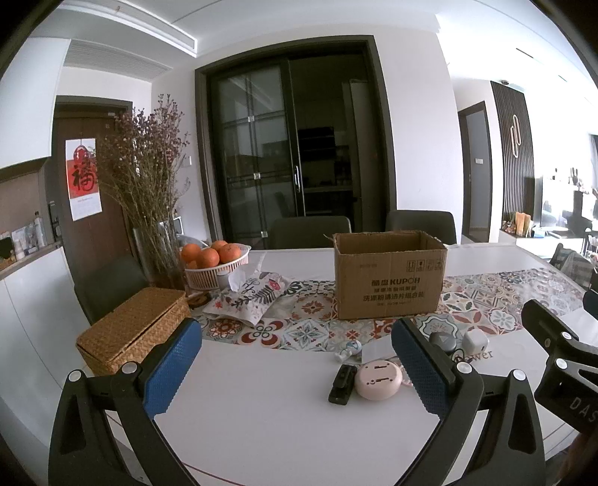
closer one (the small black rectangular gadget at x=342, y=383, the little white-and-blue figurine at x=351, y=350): small black rectangular gadget
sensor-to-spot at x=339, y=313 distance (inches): 18.3
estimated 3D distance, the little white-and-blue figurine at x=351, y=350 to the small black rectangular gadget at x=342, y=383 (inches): 3.7
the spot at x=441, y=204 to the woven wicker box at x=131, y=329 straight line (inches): 76.1
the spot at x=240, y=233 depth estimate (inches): 80.8
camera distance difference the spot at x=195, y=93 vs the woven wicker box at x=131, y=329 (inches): 48.1
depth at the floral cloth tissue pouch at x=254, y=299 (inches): 19.6
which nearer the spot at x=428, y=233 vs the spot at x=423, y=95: spot at x=428, y=233
